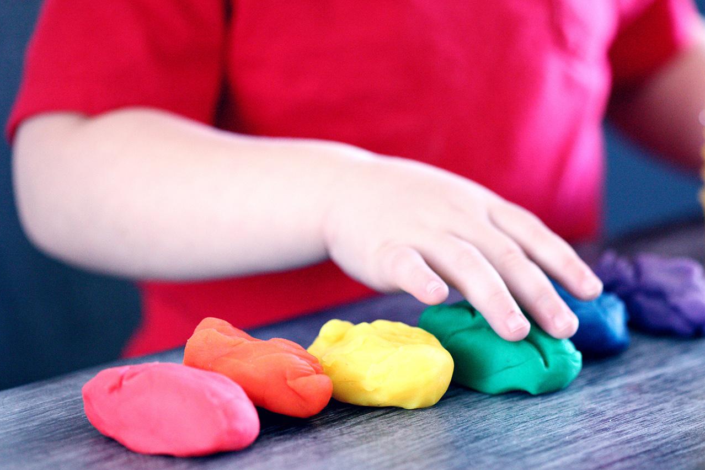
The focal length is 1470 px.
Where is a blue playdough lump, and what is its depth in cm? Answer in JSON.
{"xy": [599, 324], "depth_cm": 57.2}
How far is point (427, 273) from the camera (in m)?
0.552
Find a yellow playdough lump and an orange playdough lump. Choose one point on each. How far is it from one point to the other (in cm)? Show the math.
Yellow playdough lump: at (383, 363), depth ≈ 52.5 cm
Orange playdough lump: at (261, 368), depth ≈ 51.5 cm
Gap across the image ≈ 4.3 cm
Depth gap = 52.5 - 51.5 = 1.0 cm
Straight-line distance = sqrt(gap across the image^2 + depth gap^2) = sqrt(4.3^2 + 1.0^2) = 4.4 cm
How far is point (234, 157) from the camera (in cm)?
63.0
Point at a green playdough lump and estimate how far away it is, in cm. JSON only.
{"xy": [500, 353], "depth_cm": 54.3}
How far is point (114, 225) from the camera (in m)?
0.647
